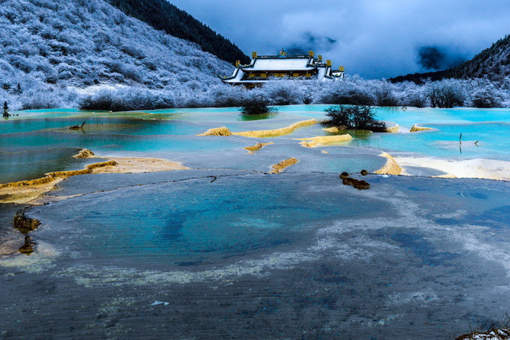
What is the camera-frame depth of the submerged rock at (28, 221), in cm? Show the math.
Edge pixels: (15, 212), (38, 227)
Actual span across the line of sight ≈ 27.2 cm
Apparent span = √((38 - 15)² + (227 - 212)²) = 27 px
Focal length ≈ 440 px
Distance from the camera = focal length × actual span / apparent span = 440 × 27.2 / 27 = 443.3 cm
